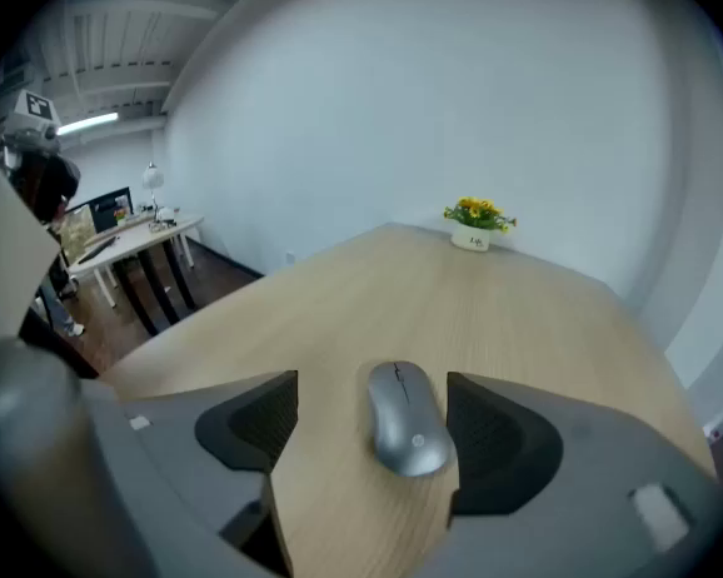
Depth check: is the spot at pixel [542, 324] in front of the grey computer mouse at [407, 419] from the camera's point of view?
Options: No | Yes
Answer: No
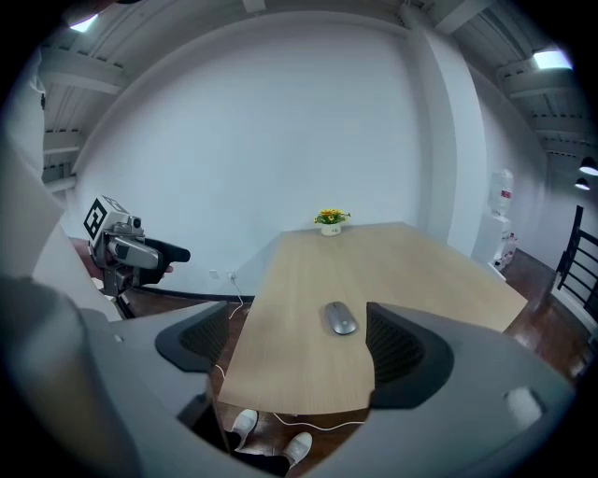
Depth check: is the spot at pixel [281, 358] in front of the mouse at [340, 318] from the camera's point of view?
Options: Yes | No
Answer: Yes
